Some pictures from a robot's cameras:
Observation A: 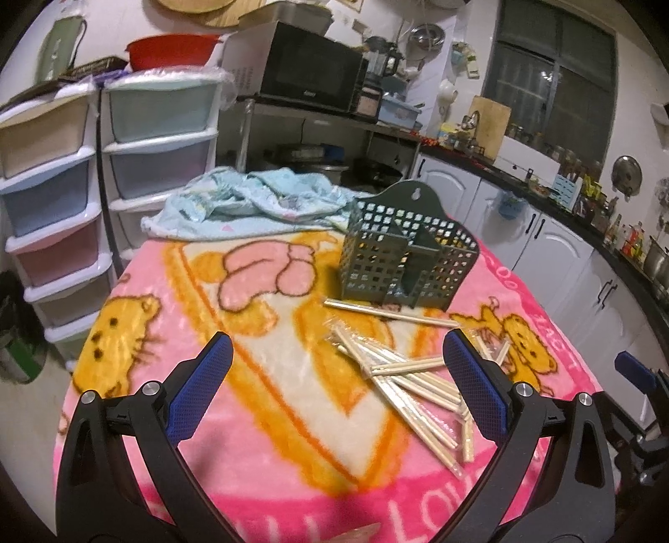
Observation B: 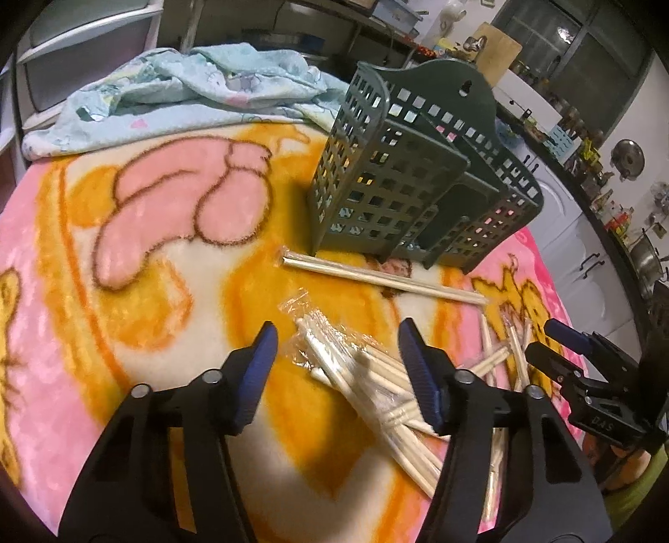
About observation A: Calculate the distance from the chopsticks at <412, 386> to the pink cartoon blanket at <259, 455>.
16 cm
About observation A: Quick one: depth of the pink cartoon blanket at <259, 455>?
16 cm
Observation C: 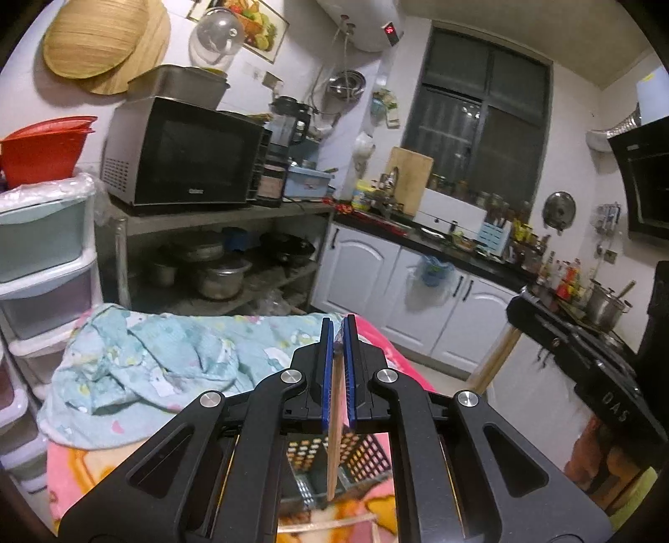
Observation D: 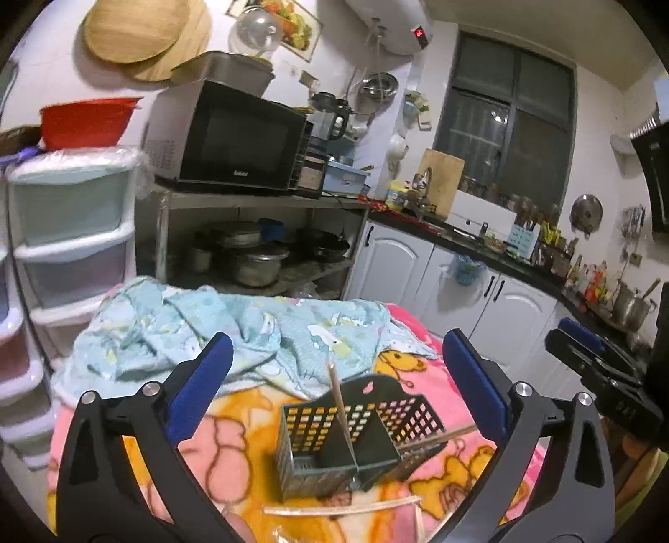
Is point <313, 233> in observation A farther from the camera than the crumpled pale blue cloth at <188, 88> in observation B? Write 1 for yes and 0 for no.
1
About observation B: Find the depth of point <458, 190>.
17 cm
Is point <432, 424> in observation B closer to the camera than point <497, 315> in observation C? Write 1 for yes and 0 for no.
1
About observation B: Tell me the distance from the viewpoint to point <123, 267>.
12 cm
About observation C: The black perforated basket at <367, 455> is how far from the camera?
27 cm
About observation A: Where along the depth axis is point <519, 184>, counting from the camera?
127 cm
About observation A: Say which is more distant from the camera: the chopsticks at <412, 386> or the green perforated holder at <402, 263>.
the green perforated holder
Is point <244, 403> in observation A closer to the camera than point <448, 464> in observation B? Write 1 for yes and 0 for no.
0
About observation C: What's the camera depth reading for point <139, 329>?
38 cm
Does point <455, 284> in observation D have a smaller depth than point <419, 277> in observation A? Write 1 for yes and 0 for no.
0
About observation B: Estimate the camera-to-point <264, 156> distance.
22 cm
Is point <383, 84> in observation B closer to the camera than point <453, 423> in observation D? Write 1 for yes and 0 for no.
1
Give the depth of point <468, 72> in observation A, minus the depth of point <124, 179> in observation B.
125 cm
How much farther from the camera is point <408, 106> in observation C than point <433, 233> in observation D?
33 cm
